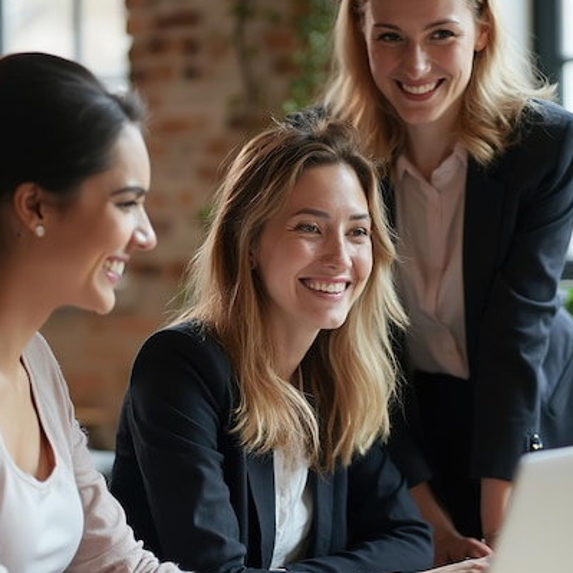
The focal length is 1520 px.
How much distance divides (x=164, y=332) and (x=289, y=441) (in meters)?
0.26

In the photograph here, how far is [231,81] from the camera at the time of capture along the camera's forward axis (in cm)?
441

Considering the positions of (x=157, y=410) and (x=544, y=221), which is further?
(x=544, y=221)

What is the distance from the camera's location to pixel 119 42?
17.2 ft

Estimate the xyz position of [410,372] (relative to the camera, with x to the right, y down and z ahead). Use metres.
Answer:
(0.23, 0.16, 2.80)

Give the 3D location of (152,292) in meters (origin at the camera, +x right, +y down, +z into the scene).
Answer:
(-0.40, 0.02, 4.54)

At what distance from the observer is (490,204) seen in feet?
8.88

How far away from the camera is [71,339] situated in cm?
473

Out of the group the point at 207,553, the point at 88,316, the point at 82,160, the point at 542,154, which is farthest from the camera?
the point at 88,316

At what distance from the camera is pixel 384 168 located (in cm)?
279

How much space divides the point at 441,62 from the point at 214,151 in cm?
187

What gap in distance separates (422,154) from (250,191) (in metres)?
0.49

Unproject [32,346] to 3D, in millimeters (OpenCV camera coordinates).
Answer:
(-331, 79, 1974)

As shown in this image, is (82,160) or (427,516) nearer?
(82,160)

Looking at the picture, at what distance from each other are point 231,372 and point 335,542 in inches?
13.0

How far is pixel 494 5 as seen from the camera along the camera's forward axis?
2.74 meters

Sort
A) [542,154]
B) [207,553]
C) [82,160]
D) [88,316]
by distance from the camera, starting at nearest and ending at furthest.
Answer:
[82,160], [207,553], [542,154], [88,316]

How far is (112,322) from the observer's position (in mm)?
4641

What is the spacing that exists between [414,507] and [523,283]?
1.49ft

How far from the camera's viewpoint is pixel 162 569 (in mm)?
1951

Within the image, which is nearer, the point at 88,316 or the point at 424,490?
the point at 424,490

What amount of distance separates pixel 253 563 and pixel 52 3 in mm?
3452

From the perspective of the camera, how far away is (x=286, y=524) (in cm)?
233
